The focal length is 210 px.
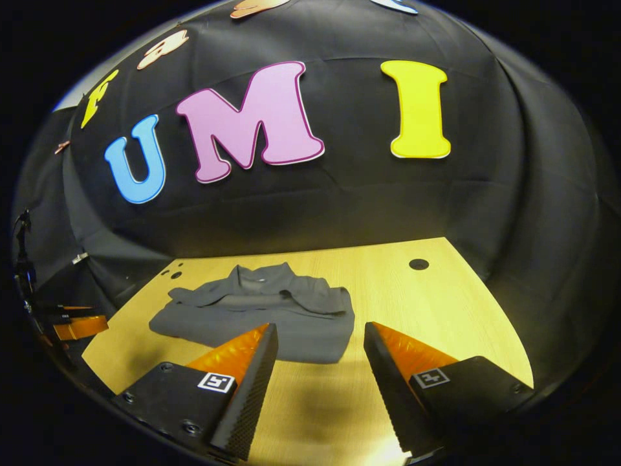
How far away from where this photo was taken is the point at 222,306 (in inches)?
18.54

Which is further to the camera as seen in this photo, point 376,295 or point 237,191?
point 237,191

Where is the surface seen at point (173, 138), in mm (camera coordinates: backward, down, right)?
(-440, -310, -392)

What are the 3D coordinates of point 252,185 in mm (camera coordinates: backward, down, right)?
(-525, -144, -153)

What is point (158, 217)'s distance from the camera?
0.617 m

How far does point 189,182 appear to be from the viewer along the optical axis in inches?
20.78

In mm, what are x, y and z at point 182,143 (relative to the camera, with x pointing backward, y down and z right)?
(-450, -285, -356)

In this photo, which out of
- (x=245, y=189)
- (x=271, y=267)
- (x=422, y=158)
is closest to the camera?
(x=422, y=158)

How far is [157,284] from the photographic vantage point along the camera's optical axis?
0.654 m

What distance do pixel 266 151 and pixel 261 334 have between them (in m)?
0.457

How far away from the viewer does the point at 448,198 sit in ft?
1.613

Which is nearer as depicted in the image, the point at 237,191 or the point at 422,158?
the point at 422,158

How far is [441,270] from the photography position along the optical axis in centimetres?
43.8

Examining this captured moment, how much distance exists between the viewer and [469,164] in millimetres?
410

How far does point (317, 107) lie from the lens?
0.389 m

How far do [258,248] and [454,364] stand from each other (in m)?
0.678

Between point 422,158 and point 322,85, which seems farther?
point 422,158

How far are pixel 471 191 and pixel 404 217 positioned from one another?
236 mm

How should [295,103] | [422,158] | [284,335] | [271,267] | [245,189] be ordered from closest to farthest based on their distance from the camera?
[284,335], [295,103], [422,158], [245,189], [271,267]

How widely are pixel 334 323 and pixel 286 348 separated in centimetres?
10.5

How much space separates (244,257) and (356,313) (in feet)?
1.576

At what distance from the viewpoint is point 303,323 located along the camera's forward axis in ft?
1.131

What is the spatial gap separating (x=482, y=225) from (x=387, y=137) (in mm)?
424
